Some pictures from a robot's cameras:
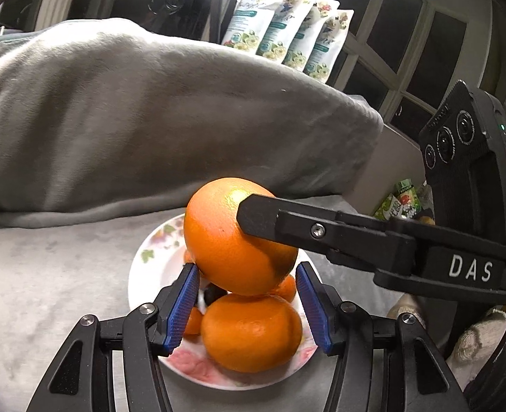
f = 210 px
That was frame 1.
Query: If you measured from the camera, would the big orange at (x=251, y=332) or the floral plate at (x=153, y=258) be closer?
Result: big orange
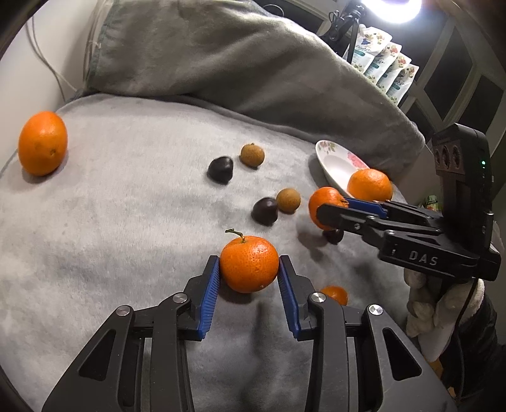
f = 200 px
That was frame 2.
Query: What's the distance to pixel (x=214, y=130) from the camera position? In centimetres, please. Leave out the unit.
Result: 25.3
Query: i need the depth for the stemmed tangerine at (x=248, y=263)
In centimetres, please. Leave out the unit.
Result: 10.5
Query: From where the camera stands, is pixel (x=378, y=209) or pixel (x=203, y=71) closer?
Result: pixel (x=378, y=209)
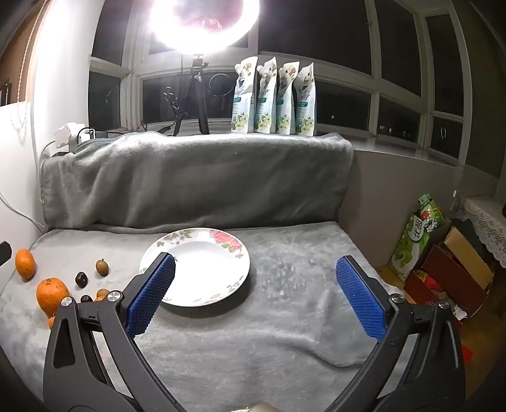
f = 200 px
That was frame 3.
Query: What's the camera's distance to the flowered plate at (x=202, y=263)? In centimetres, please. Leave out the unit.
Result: 31.5
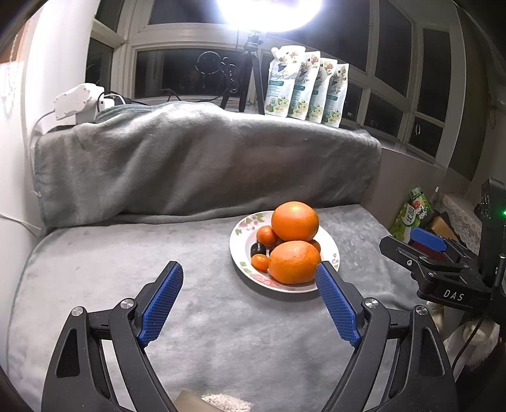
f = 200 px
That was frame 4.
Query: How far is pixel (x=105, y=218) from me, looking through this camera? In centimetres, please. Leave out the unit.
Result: 30.1
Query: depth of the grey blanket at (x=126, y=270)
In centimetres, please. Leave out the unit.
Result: 24.4
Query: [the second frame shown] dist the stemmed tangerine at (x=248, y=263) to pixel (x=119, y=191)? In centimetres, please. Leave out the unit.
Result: 12.3
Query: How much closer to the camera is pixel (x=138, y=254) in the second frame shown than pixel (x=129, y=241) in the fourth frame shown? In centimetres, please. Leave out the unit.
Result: 17.8
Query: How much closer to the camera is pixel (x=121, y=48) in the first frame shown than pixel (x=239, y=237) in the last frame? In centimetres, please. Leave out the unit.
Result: 19.4
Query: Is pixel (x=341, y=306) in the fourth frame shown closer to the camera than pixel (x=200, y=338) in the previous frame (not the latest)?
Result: yep
